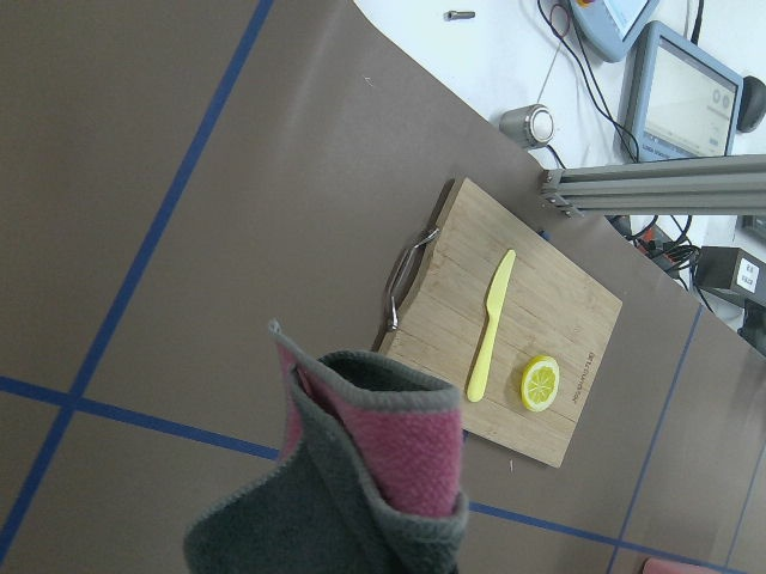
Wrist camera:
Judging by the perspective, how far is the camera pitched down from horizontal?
56 degrees
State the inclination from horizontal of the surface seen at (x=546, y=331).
1 degree
